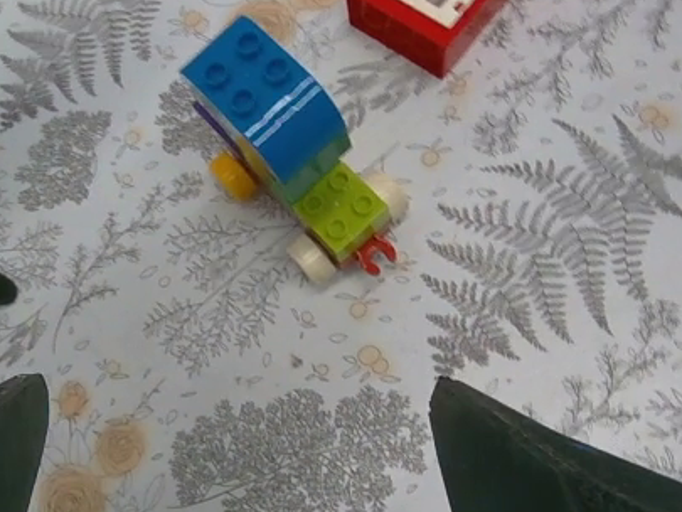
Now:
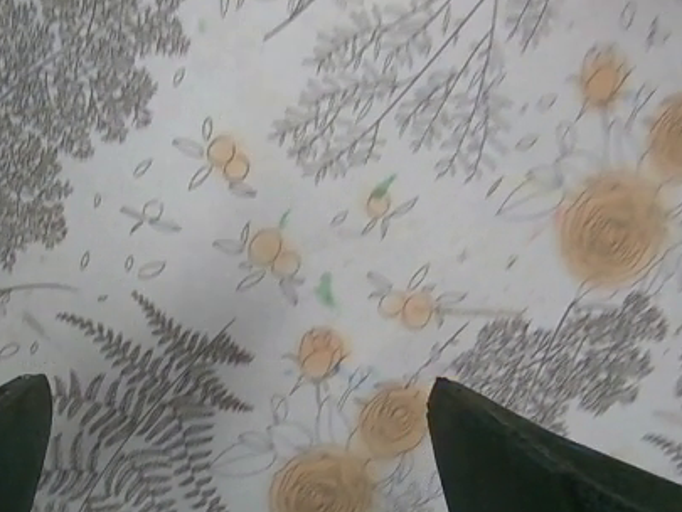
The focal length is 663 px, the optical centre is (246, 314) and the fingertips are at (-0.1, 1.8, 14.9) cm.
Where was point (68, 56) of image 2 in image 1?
[341, 451]
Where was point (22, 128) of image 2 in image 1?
[296, 487]
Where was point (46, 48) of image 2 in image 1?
[329, 441]
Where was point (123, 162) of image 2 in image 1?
out of view
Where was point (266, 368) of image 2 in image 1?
out of view
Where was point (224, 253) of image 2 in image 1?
out of view
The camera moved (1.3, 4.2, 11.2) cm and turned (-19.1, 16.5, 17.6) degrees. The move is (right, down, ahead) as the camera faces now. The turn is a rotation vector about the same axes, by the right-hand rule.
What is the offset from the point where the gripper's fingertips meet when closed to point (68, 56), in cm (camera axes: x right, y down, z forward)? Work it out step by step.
In image 1: (341, 451)
Lens distortion: small
Without the rotation = (341, 451) rotated by (19.1, -16.5, -17.6) degrees = (153, 224)
Parallax in y = 224 − 56 = 168 px
Pixels from centre = 224 − 314 = -90 px
Depth = (focal length × move down − pixels from centre × move ahead) ÷ parallax = (663 × 4.2 − (-90) × 11.2) ÷ 168 = (2784.6 − (-1008)) ÷ 168 = 3792.6 ÷ 168 = 22.6 cm
Right of the camera = (x − centre x) × depth ÷ focal length = (68 − 246) × 22.6 ÷ 663 = -6.1 cm
Down from the camera = (y − centre y) × depth ÷ focal length = (56 − 314) × 22.6 ÷ 663 = -8.8 cm
Offset = (right, down, depth) − fingertips = (-6.1, -8.8, 22.6) − (-0.1, 1.8, 14.9) = (-6.0, -10.6, 7.7) cm
If I closed now, would that point be between the fingertips? no
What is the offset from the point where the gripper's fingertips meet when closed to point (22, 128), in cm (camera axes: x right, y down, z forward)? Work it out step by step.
In image 1: (296, 487)
Lens distortion: small
Without the rotation = (296, 487) rotated by (19.1, -16.5, -17.6) degrees = (121, 271)
Parallax in y = 271 − 128 = 143 px
Pixels from centre = 271 − 314 = -43 px
Depth = (focal length × move down − pixels from centre × move ahead) ÷ parallax = (663 × 4.2 − (-43) × 11.2) ÷ 143 = (2784.6 − (-481.6)) ÷ 143 = 3266.2 ÷ 143 = 22.8 cm
Right of the camera = (x − centre x) × depth ÷ focal length = (22 − 246) × 22.8 ÷ 663 = -7.7 cm
Down from the camera = (y − centre y) × depth ÷ focal length = (128 − 314) × 22.8 ÷ 663 = -6.4 cm
Offset = (right, down, depth) − fingertips = (-7.7, -6.4, 22.8) − (-0.1, 1.8, 14.9) = (-7.6, -8.2, 7.9) cm
If I closed now, would that point be between the fingertips? no
